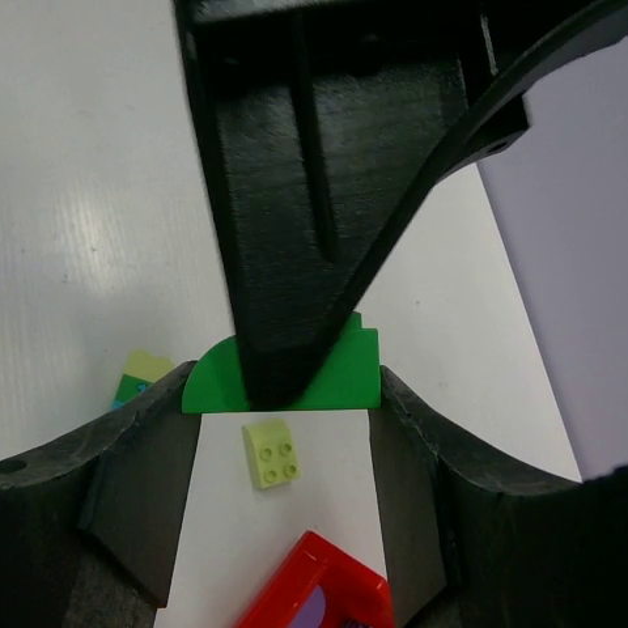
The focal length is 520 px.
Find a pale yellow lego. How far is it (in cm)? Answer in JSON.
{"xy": [268, 453], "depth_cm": 37.9}
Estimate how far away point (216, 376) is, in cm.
12.4
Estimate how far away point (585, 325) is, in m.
0.527
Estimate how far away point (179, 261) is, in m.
0.411
